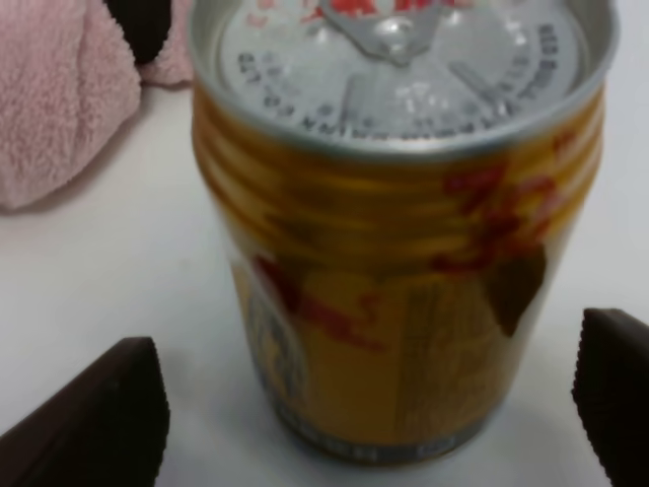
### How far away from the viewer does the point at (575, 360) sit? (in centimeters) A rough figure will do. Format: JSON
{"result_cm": 15}

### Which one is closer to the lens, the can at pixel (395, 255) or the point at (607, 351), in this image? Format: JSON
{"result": "can at pixel (395, 255)"}

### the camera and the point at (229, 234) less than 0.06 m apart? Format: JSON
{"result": false}

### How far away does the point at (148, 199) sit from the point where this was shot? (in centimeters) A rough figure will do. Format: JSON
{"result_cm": 18}

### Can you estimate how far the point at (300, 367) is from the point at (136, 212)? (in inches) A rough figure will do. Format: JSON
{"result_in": 4}

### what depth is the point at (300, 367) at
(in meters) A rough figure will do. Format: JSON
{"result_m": 0.11}

